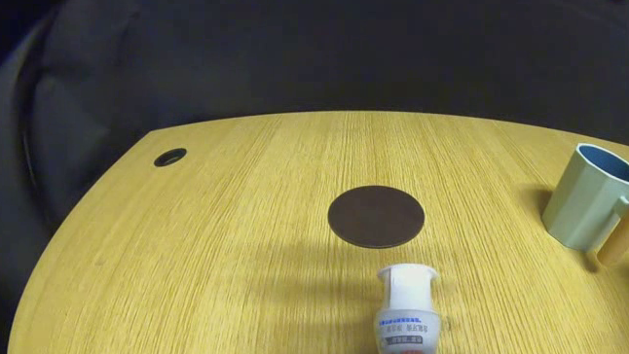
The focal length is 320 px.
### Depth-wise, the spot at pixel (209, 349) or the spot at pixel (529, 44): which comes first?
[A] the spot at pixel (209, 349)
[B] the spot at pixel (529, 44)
[A]

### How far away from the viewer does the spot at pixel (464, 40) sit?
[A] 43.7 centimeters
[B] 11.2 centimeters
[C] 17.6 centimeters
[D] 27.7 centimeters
[A]

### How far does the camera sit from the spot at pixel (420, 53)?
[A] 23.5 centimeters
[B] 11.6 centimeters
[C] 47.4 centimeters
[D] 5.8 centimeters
[C]

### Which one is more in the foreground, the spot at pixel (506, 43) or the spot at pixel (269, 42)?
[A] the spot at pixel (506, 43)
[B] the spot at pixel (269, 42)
[A]

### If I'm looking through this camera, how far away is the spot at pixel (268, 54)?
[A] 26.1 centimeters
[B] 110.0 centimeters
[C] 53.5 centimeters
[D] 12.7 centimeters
[C]

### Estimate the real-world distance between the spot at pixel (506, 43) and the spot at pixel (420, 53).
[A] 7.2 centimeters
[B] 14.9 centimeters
[B]

